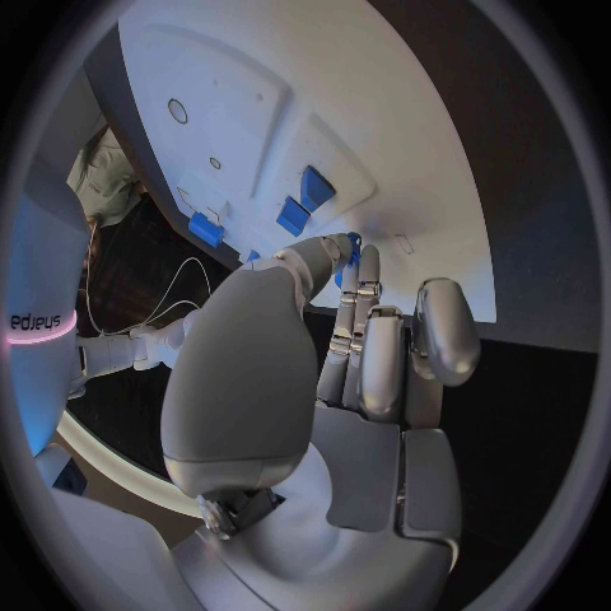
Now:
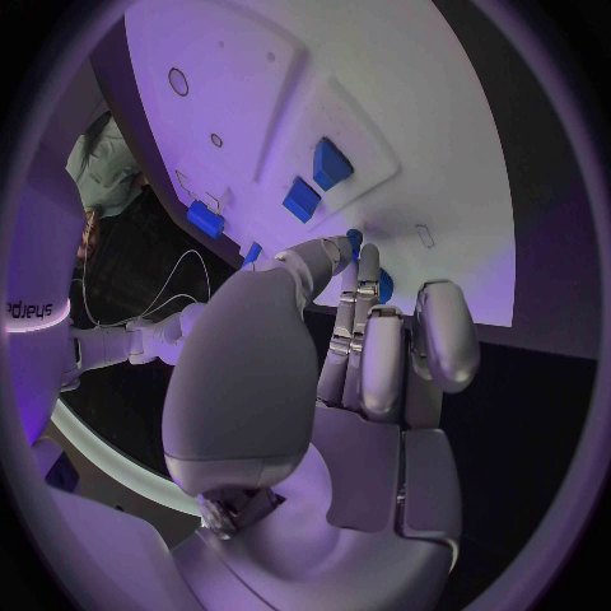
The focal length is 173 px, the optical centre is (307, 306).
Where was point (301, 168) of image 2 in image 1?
[291, 190]
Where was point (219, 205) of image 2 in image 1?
[219, 218]
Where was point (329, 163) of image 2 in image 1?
[313, 188]
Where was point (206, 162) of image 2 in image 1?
[206, 180]
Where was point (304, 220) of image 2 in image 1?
[296, 235]
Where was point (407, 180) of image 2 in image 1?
[385, 197]
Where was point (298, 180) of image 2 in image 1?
[289, 199]
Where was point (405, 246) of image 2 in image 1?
[388, 253]
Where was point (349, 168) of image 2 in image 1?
[332, 191]
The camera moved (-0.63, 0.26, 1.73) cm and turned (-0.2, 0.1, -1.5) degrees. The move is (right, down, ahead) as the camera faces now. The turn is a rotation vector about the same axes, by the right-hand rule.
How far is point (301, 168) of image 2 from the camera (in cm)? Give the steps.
Same point in image 1: (291, 190)
Lens distortion: too large to triangulate
Depth ≈ 10.1 cm
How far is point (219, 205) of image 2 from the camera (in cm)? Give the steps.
Same point in image 1: (219, 218)
Lens distortion: too large to triangulate
Depth ≈ 18.0 cm
